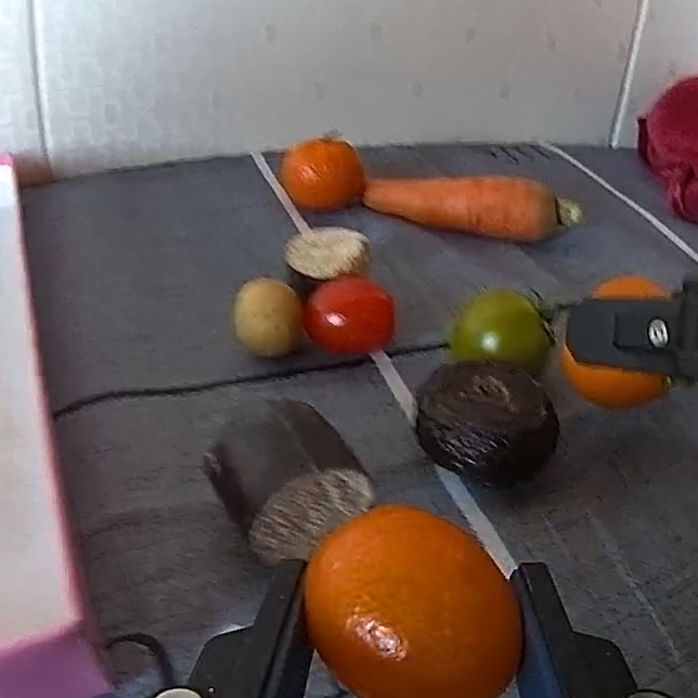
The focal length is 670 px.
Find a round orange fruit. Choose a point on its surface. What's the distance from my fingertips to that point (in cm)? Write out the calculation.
Where the fingertips would meet: pixel (409, 577), depth ≈ 13.1 cm
Round orange fruit: pixel (411, 608), depth ≈ 9.6 cm
Ahead = object depth − fingertip depth = 9.6 − 13.1 = -3.5 cm
Right of the fingertips ≈ 0.0 cm
Down from the fingertips ≈ -0.4 cm
Straight-line distance = √(ahead² + right² + down²) = √((-3.5)² + 0.0² + (-0.4)²) = 3.5 cm
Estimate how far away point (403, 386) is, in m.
0.223
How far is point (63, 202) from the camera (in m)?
0.306
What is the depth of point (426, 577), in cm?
9.9
